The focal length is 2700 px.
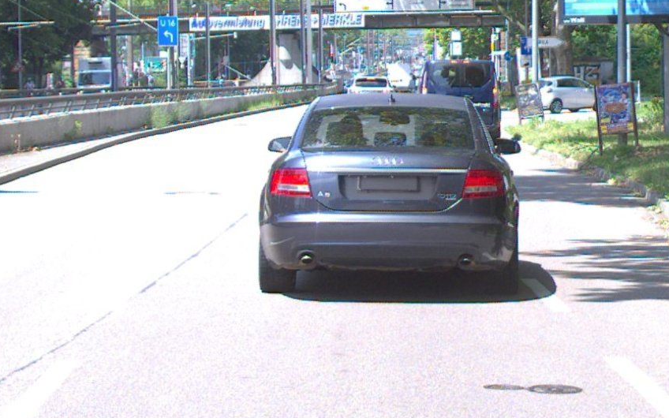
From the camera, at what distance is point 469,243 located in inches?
704

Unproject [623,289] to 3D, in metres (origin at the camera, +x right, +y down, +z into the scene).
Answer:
(2.20, 0.61, 20.50)

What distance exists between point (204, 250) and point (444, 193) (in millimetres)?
6805

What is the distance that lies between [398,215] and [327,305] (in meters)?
1.17

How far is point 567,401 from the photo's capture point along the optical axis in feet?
43.4

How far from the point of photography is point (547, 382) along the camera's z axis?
14054 millimetres

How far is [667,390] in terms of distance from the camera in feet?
45.0

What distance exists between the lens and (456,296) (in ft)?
64.7

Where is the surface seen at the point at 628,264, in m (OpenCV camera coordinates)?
(2.55, 0.48, 23.46)

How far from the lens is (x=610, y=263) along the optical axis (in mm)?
23482

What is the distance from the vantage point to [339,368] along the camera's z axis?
48.5ft

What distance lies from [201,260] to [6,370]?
348 inches

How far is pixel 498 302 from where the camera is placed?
19.2 m

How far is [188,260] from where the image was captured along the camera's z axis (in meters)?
23.2

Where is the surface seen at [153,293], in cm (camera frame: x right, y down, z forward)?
(-129, 60, 1946)
